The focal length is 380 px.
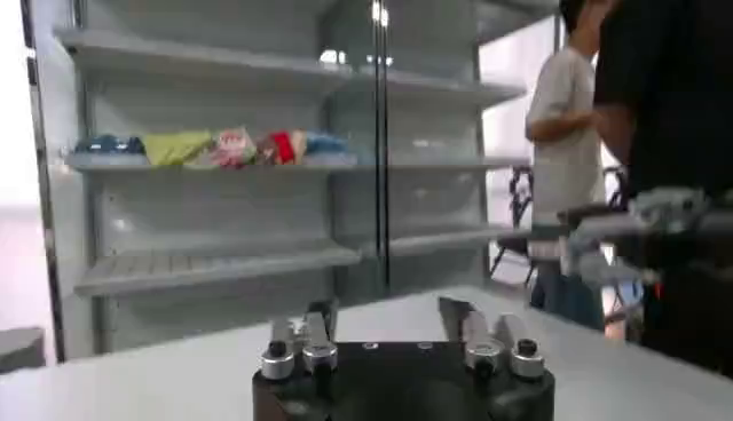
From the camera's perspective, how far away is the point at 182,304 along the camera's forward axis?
58.40 inches

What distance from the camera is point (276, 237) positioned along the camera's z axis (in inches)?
65.18

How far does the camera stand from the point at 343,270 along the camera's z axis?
65.59 inches

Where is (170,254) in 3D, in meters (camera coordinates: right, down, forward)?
(-0.725, 0.144, 1.379)

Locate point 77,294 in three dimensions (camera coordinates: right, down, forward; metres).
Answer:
(-0.814, 0.223, 1.049)

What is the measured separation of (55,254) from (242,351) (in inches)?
29.73

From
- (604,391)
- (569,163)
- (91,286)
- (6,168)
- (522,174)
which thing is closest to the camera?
(604,391)

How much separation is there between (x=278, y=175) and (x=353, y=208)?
371 millimetres

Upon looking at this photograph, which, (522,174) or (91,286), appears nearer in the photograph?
(91,286)

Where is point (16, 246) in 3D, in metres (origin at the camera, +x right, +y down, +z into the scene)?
(-1.356, 0.121, 1.449)

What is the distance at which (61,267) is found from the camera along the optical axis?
980 mm

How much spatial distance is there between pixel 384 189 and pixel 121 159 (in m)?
0.818

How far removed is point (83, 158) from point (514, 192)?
2045 millimetres

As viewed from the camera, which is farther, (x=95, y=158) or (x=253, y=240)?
(x=253, y=240)

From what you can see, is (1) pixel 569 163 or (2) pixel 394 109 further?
(2) pixel 394 109

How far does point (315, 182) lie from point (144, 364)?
1.281 metres

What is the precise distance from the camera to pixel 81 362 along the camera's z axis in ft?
1.628

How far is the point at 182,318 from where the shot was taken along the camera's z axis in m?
1.487

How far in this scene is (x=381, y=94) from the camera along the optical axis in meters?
1.312

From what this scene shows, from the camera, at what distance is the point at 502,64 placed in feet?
6.728

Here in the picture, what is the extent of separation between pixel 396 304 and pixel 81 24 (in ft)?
4.905

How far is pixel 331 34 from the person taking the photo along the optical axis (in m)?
1.582

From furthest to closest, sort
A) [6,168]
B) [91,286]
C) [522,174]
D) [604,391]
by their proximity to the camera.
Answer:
1. [522,174]
2. [6,168]
3. [91,286]
4. [604,391]
